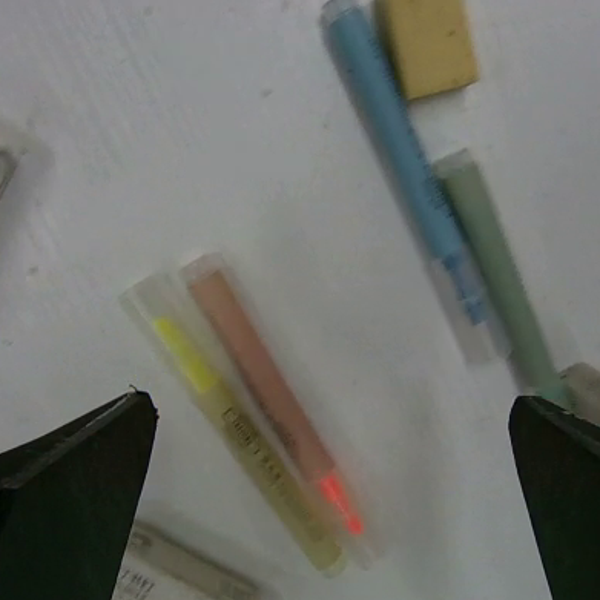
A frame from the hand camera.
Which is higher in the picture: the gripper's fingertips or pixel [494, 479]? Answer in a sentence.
In the picture, the gripper's fingertips appear higher than pixel [494, 479].
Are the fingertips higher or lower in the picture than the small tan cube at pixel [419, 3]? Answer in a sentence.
The fingertips are lower in the picture.
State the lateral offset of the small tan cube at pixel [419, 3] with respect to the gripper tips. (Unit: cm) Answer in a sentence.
The sideways correction needed to align the end effector with the small tan cube at pixel [419, 3] is 2.5 cm right.
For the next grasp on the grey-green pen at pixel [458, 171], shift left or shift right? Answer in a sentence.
The grey-green pen at pixel [458, 171] is positioned to the gripper's right.
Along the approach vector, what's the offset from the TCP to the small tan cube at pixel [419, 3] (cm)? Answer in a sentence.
The approach depth from the fingertips to the small tan cube at pixel [419, 3] is about 9.3 cm.
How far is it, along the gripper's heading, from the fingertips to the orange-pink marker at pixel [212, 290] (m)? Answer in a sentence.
Counting only the direction the gripper points, the orange-pink marker at pixel [212, 290] is ahead of the jaw tips by 0.047 m.
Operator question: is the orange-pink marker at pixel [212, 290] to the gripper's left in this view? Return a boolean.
True
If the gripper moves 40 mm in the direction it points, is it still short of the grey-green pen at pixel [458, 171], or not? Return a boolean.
True
